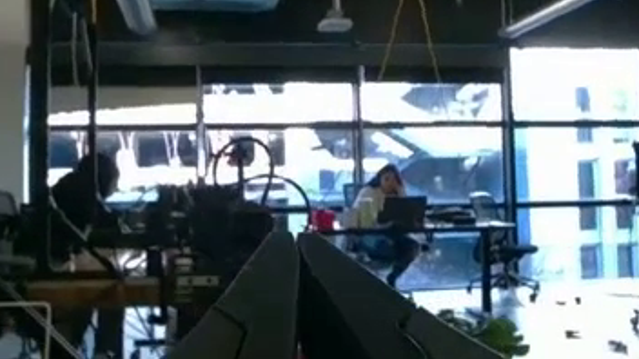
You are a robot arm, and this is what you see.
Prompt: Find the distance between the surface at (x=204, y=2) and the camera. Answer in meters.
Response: The estimated depth of the surface at (x=204, y=2) from the camera is 4.38 metres.

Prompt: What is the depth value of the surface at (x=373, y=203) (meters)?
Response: The z-distance from the camera to the surface at (x=373, y=203) is 4.23 metres.

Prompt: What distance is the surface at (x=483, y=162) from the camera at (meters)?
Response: The surface at (x=483, y=162) is at a depth of 4.89 metres.

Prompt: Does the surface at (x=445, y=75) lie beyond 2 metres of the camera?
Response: yes

